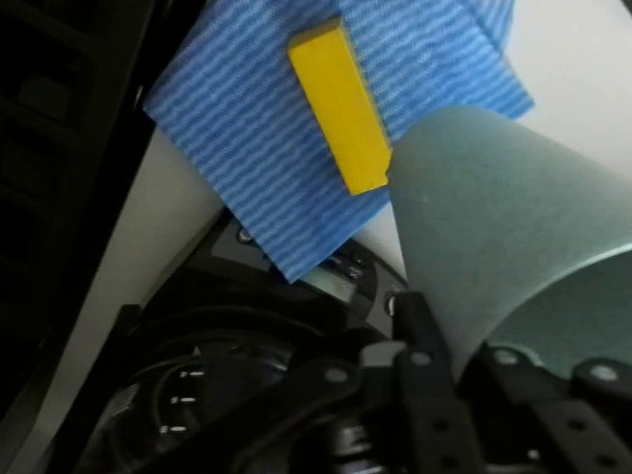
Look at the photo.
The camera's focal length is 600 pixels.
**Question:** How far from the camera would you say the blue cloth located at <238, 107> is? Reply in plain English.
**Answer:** The camera is 324 millimeters from the blue cloth located at <238, 107>.

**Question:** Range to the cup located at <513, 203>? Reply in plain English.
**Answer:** I'd say 149 millimeters.

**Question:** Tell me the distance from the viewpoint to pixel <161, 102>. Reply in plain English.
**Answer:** Approximately 322 millimeters.

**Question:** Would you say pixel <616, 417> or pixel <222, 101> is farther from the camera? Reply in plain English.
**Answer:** Probably pixel <222, 101>.

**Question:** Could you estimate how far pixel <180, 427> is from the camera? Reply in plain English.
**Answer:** I'd say 308 millimeters.

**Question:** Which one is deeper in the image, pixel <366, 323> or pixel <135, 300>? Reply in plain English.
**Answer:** Pixel <135, 300> is further.

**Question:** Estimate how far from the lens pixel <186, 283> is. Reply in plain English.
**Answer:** Somewhere near 345 millimeters.

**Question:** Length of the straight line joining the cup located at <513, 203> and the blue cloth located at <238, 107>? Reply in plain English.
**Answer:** It's about 206 millimeters.

